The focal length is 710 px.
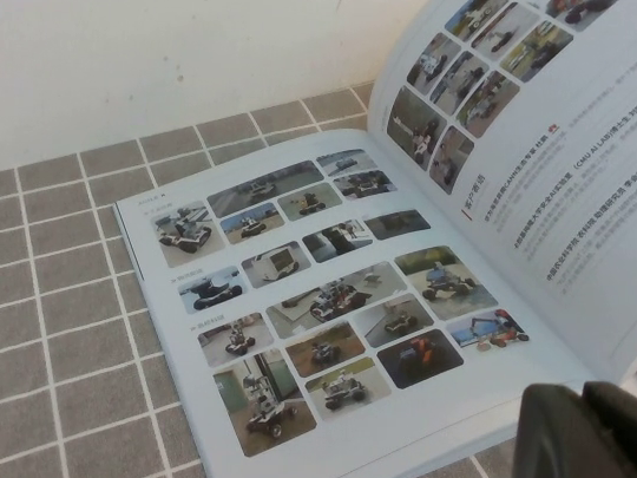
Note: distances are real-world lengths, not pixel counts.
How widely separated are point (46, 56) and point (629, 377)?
1.449ft

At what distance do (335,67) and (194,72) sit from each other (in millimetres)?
131

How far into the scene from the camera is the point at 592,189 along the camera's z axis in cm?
40.2

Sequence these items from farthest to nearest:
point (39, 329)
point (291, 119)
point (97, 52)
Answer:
point (291, 119) > point (97, 52) > point (39, 329)

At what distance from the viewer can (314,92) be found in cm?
64.8

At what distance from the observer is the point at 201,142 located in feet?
1.94

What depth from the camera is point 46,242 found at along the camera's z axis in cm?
49.7

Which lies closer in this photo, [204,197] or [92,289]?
[92,289]

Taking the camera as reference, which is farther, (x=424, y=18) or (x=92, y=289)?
(x=424, y=18)

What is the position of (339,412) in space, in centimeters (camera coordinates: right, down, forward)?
(1.1, 9.1, 37.1)

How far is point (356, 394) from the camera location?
378 mm

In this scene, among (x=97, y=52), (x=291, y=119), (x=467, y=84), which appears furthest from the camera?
(x=291, y=119)

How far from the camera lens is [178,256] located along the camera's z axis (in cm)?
47.6

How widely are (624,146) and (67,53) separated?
386 mm

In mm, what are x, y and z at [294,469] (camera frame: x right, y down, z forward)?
(-12, 114, 350)

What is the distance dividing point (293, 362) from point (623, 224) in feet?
0.63

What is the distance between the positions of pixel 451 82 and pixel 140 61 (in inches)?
9.45

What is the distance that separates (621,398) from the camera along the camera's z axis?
104 millimetres

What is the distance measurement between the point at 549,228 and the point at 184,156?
29.4cm

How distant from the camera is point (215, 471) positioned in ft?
1.16

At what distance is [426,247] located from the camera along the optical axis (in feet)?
1.51

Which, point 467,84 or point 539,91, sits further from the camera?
point 467,84

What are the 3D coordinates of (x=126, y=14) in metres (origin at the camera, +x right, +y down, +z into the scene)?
(-0.142, -0.166, 0.531)
